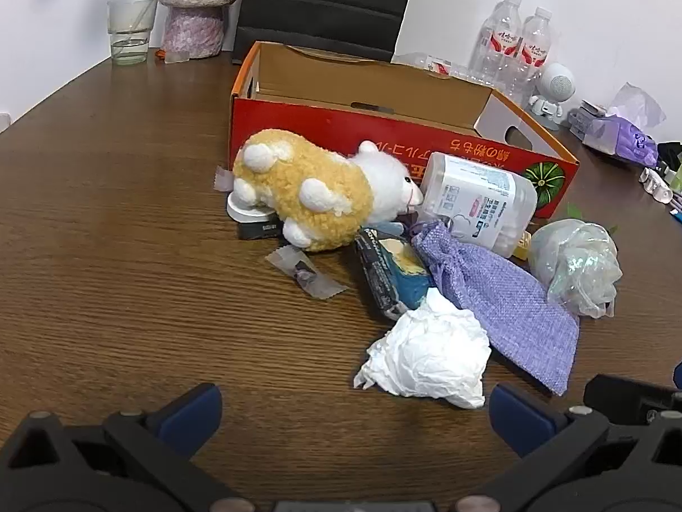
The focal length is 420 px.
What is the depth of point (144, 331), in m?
0.211
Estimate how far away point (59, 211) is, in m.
0.264
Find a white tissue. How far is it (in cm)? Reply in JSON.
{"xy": [436, 352], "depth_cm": 20.9}
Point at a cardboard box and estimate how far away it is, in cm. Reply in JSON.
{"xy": [395, 105], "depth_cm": 54.0}
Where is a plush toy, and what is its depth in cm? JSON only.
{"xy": [324, 194], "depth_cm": 25.0}
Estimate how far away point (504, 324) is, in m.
0.263
